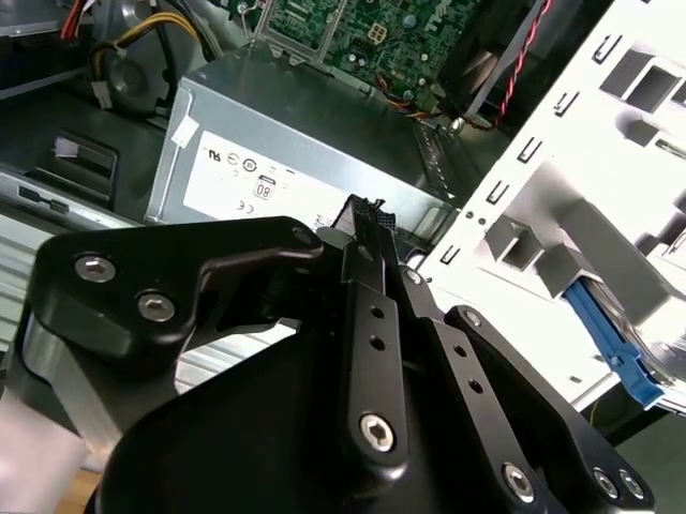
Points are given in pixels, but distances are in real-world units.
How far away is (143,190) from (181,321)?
22.6 centimetres

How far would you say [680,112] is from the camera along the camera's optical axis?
31.8 cm

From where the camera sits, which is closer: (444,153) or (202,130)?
(202,130)

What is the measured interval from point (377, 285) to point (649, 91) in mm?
300

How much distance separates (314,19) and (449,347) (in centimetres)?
27.2

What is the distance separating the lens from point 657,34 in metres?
0.298

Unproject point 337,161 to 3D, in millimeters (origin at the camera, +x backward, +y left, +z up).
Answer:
(-200, 2, 44)

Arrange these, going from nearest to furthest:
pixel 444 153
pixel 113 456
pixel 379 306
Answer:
pixel 113 456
pixel 379 306
pixel 444 153

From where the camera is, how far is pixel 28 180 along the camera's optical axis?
0.675 ft

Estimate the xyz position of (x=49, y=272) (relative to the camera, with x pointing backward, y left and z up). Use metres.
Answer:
(-0.067, 0.047, -0.003)

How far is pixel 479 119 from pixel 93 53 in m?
0.278

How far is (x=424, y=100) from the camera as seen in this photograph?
1.027ft

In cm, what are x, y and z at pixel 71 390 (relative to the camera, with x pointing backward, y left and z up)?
(-6.9, 4.5, -2.2)

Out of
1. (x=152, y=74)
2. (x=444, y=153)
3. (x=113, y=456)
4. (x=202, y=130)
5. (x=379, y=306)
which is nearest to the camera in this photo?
(x=113, y=456)

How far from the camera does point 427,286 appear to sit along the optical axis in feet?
0.412

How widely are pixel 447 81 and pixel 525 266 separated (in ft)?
0.606

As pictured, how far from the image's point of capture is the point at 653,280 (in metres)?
0.267

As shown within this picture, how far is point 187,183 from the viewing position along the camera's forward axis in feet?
0.688

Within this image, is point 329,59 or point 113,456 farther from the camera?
point 329,59

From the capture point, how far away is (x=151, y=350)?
2.61 inches

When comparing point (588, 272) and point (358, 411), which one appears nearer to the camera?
point (358, 411)

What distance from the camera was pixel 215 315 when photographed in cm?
9.6
